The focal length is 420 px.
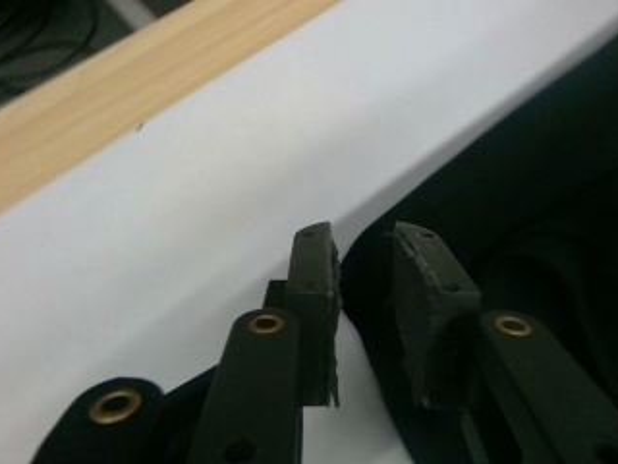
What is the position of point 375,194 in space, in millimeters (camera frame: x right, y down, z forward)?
(34, -19, 211)

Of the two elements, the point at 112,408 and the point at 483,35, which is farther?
the point at 483,35

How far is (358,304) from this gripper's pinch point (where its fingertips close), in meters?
0.075

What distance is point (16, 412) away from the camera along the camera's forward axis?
0.185 meters

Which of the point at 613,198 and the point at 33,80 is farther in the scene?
the point at 33,80

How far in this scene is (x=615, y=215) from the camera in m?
0.189

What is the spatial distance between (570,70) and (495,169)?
8.4 centimetres

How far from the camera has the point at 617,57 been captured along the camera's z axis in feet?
0.737

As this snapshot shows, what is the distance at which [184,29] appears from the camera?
0.302 metres

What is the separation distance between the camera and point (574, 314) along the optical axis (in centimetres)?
17.5

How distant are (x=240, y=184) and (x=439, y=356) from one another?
163 millimetres

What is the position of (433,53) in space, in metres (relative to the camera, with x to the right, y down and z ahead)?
(0.074, -0.106, 0.246)

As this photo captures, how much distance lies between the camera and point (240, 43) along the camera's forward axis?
0.291m

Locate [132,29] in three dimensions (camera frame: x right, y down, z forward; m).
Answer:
(-0.531, -0.608, 1.278)

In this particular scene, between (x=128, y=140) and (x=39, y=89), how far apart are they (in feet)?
0.348

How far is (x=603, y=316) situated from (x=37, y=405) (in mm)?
248

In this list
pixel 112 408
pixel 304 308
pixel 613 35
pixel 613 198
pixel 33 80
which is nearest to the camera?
pixel 112 408

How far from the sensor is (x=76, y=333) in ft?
0.644

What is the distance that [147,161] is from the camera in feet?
0.760

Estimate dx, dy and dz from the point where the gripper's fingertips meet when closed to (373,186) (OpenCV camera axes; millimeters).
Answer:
(19, -31, 100)

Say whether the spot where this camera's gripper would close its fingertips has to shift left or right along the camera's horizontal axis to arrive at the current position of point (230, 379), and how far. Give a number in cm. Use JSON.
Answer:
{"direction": "left", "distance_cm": 2.5}

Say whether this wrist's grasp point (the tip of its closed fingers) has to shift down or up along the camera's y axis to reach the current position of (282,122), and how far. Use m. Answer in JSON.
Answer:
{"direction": "up", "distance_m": 0.068}

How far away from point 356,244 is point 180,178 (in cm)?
10.1

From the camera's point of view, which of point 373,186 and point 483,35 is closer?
point 373,186

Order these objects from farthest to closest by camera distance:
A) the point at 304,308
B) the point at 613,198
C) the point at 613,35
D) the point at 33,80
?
the point at 33,80, the point at 613,35, the point at 613,198, the point at 304,308

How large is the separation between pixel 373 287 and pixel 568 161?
11.9 cm

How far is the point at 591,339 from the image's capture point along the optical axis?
0.558 feet
